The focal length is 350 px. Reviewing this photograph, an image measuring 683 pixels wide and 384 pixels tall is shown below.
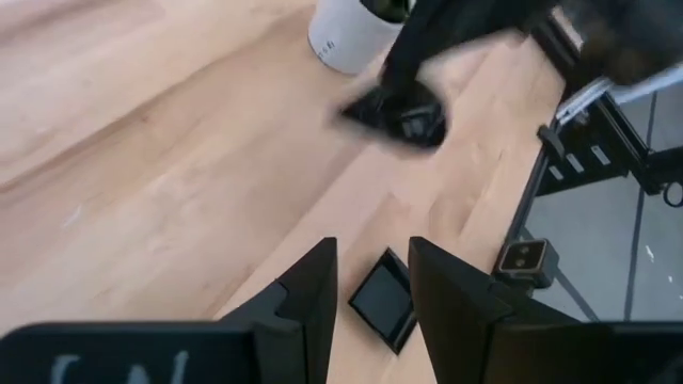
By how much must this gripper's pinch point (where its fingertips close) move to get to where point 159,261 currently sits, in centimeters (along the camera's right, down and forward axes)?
(-12.9, 2.4, 11.2)

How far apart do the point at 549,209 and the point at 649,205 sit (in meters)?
1.564

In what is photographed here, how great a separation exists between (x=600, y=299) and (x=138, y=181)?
2.598 m

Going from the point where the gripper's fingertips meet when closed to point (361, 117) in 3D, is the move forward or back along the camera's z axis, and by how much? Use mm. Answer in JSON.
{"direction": "forward", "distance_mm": 92}

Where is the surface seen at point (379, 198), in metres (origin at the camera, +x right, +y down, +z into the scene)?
(0.033, 0.003, 0.326)

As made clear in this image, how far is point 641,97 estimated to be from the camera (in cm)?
327.3

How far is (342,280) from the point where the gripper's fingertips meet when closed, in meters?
0.181

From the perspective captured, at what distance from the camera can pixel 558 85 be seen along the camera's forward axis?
59.2 cm

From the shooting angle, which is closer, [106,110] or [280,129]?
[106,110]

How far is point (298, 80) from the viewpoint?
1.034ft

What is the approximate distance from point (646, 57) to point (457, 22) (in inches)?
3.18

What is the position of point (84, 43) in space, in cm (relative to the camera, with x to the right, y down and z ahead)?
(-17.7, -10.4, 23.3)

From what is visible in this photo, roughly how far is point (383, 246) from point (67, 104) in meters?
0.255

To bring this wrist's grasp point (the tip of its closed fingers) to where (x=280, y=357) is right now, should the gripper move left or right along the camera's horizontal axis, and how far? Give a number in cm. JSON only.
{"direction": "left", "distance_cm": 1.8}

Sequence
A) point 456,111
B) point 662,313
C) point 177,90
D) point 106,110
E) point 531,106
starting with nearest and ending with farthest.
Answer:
point 106,110 < point 177,90 < point 456,111 < point 531,106 < point 662,313

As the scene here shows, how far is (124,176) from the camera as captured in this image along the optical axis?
22.4cm

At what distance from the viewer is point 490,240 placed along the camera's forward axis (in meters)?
0.391

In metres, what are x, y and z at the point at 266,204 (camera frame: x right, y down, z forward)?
(-0.060, 0.007, 0.268)

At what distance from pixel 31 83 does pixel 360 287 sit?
0.262m

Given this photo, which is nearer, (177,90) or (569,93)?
(177,90)

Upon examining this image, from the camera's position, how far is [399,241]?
0.324 meters

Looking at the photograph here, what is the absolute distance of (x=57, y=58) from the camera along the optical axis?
22.3 centimetres

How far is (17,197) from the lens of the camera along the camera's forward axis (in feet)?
0.637

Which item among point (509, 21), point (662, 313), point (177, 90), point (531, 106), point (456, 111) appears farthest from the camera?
point (662, 313)

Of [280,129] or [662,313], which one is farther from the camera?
[662,313]

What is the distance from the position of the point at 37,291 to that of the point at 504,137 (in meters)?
0.489

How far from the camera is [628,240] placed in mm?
2482
